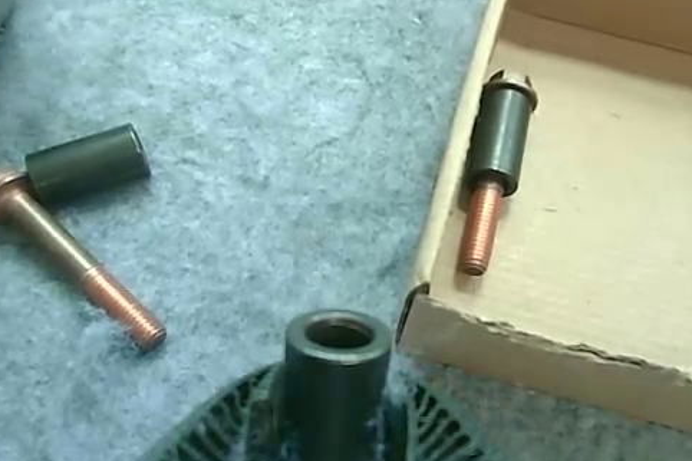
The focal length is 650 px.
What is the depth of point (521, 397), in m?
0.20
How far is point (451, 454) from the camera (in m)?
0.10
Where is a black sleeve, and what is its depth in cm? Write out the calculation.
Location: (338, 448)
Edges: (281, 411), (376, 423)
Size in the image = sqrt((376 - 281)^2 + (423 - 411)^2) = 96 px
Actual size: about 1.7 cm
Distance from the camera = focal length * actual size / size in the image = 650 * 1.7 / 96 = 11.5 cm
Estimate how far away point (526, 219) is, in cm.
22.2
